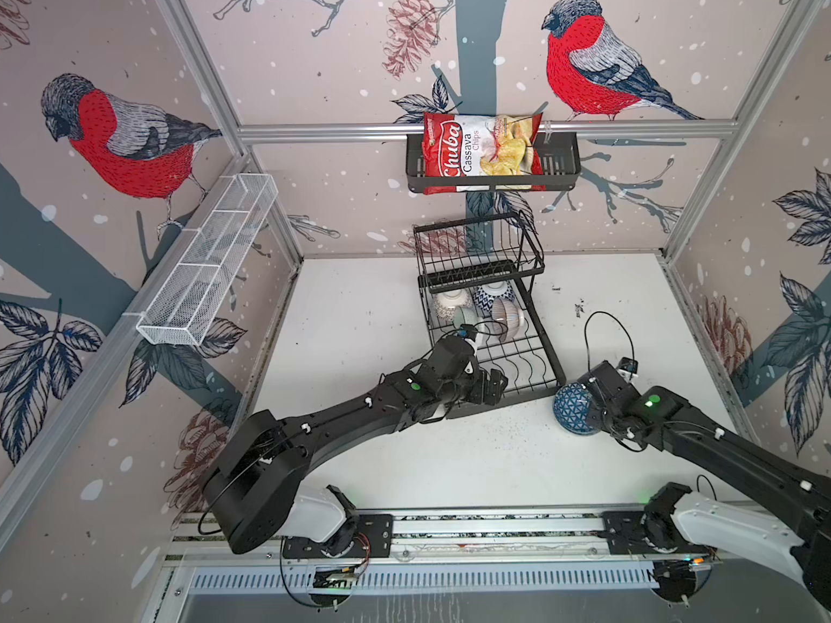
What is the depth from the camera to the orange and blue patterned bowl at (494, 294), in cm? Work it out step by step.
Real size ≈ 10.9 cm
Edge pixels: (477, 302), (512, 285)
Size in the image = √((512 - 477)² + (302 - 285)²) = 39 px
Focal length ≈ 390 px
Depth = focal length · real size / size in the image = 390 · 10.9 / 39 = 109.0 cm
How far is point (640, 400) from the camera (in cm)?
60.1
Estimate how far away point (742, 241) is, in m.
0.942
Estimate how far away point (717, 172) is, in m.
1.018
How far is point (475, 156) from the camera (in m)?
0.898
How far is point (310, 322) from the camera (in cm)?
108.0
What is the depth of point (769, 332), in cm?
87.0
